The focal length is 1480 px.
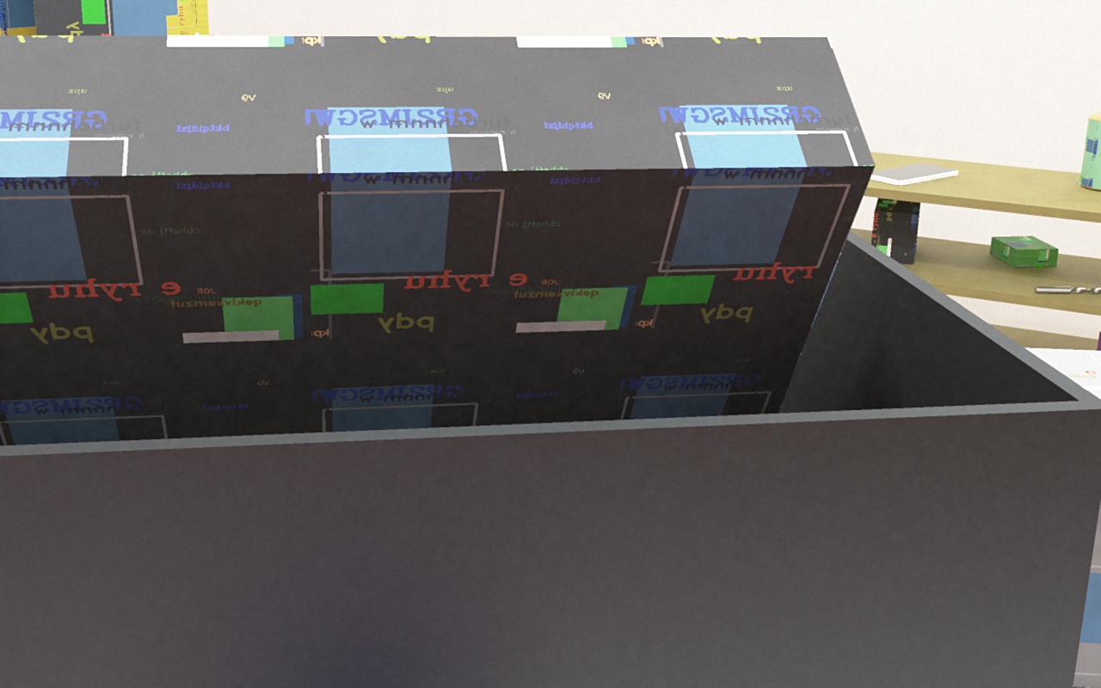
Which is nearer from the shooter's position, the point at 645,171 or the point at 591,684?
the point at 591,684

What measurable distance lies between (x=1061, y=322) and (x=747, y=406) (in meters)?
2.717

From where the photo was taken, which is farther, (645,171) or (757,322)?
(757,322)

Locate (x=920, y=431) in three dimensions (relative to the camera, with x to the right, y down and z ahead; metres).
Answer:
(0.092, 0.022, 0.370)

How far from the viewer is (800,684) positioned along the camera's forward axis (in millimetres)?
388

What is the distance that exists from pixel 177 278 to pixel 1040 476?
0.813 feet

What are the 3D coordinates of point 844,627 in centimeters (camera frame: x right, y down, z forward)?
(7.6, 7.3, 38.5)

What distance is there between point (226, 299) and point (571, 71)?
0.409 feet

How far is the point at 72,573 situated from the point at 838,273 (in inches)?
12.22

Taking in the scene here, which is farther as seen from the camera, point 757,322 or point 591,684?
point 757,322

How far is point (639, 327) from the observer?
484 mm

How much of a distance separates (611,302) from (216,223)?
12.7 centimetres

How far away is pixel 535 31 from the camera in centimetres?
338.9

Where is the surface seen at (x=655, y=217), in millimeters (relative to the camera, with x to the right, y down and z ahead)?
(31, -38, 443)

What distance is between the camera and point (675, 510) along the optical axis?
36.6 cm

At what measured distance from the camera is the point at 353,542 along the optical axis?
35.4 centimetres

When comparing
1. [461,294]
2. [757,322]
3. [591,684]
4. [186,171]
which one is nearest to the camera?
[591,684]

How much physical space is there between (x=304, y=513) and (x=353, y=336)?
0.127 meters

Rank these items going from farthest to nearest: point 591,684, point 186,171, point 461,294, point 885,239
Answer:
point 885,239 → point 461,294 → point 186,171 → point 591,684

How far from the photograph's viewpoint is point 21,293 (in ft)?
1.423

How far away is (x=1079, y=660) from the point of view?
47.4 centimetres

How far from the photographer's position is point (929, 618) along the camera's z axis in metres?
0.388

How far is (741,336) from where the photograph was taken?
1.626ft
